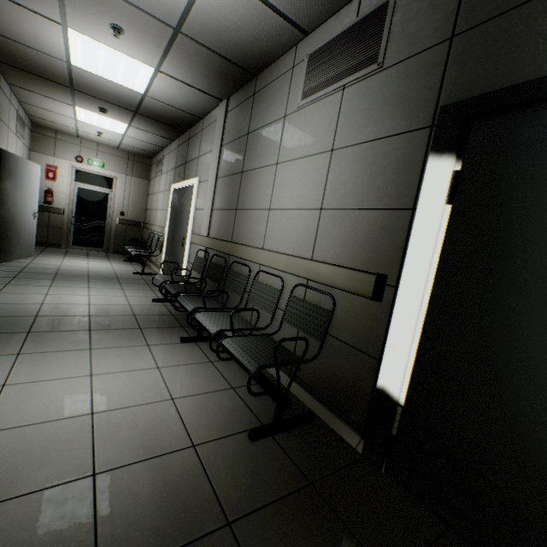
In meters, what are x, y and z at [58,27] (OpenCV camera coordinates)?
(-2.50, -2.86, 3.18)

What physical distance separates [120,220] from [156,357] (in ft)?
25.7

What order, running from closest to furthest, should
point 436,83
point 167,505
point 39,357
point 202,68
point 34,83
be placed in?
1. point 167,505
2. point 436,83
3. point 39,357
4. point 202,68
5. point 34,83

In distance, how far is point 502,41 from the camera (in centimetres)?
137

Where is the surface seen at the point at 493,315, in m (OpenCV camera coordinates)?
(1.04, 0.20, 1.29)

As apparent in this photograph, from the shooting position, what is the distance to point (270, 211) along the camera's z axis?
2.97 meters

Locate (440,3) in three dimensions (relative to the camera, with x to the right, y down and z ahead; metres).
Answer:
(1.00, -1.61, 1.64)

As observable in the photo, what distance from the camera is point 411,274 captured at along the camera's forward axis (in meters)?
1.62

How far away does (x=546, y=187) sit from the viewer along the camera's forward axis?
1172 mm

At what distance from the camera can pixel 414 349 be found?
1596 millimetres

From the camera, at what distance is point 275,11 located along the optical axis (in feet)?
8.05

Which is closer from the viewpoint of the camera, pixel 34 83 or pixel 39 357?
pixel 39 357

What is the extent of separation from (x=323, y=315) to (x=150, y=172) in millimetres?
9029

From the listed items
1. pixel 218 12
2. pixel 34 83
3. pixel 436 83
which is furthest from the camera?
pixel 34 83

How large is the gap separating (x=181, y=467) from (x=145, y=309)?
2.88 meters

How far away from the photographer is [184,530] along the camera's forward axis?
3.84ft

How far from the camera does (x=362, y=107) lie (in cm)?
205

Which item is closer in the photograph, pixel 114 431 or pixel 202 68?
pixel 114 431

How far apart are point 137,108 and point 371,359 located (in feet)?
19.5

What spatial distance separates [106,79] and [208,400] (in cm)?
496

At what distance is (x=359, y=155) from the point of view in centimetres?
204

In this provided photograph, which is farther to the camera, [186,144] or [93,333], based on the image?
[186,144]

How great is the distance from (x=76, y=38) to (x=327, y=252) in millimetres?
4047
